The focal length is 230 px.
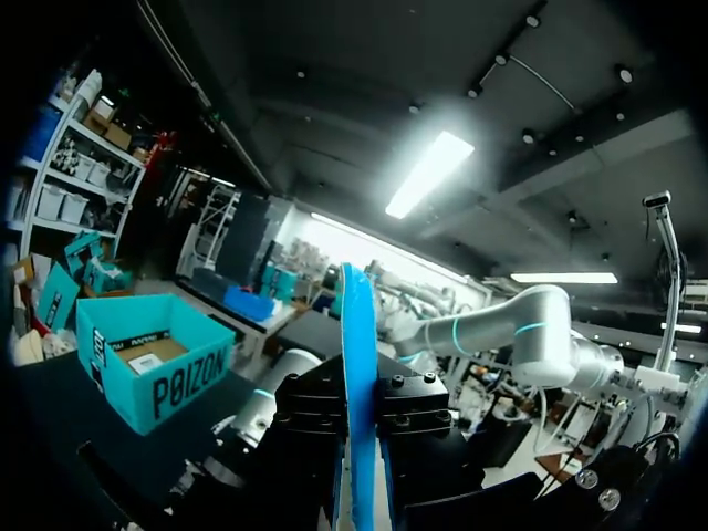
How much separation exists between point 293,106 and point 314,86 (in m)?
0.635

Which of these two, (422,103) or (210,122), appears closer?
(422,103)

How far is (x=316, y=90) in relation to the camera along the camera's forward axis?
222.8 cm

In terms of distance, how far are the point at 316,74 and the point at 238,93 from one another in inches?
55.08

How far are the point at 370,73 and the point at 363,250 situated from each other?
3695 millimetres

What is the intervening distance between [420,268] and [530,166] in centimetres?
347.0

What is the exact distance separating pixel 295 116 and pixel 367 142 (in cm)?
121.7

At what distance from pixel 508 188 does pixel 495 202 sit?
393 millimetres

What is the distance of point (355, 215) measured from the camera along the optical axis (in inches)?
195.18

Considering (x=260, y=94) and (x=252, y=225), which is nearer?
(x=252, y=225)

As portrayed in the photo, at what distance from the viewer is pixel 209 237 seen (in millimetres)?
4044

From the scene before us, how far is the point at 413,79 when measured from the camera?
1641mm

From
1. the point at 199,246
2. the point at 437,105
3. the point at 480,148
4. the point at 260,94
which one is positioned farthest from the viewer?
the point at 199,246

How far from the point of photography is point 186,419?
0.334 metres

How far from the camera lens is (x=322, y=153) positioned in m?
3.697

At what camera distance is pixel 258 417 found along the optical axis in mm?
267

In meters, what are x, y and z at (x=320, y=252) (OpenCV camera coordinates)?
(-0.902, -0.441, 5.112)

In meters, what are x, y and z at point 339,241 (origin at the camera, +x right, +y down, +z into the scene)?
(-0.489, -0.688, 5.155)

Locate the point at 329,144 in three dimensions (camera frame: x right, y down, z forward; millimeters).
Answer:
(-517, -2071, 3349)

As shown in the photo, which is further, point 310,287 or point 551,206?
point 310,287

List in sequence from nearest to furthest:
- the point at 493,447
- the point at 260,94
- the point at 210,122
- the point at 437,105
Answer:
the point at 493,447
the point at 437,105
the point at 260,94
the point at 210,122

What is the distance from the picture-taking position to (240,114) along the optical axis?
2.719m

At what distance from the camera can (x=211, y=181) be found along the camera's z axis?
13.932ft
